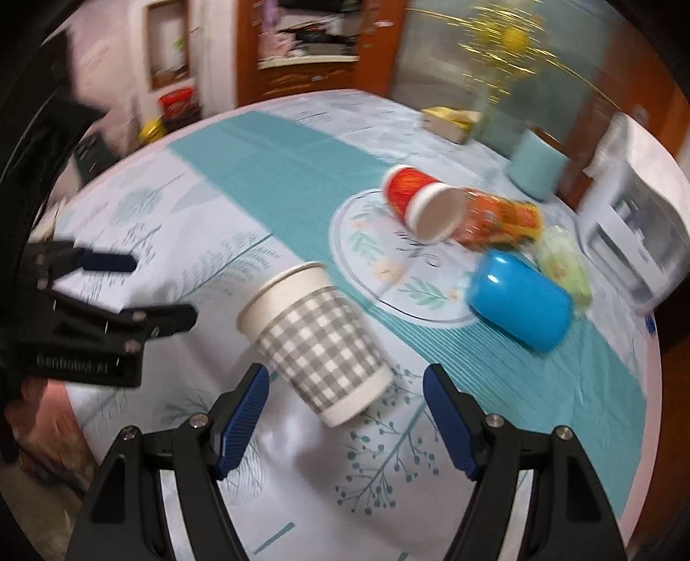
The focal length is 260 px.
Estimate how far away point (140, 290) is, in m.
0.20
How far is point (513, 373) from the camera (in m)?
0.20
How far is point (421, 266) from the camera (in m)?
0.26
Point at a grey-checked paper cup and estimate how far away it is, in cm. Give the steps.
Position in the image: (310, 334)
Edges: (268, 281), (362, 409)
Apparent span = √((362 - 268)² + (409 - 281)²) = 159 px
True span ≈ 8.5 cm
Distance = focal length × true span / apparent span = 260 × 8.5 / 159 = 13.9 cm
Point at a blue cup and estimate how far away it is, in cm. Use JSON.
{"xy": [535, 168], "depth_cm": 35.9}
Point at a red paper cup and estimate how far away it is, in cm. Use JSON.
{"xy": [427, 205], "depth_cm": 22.9}
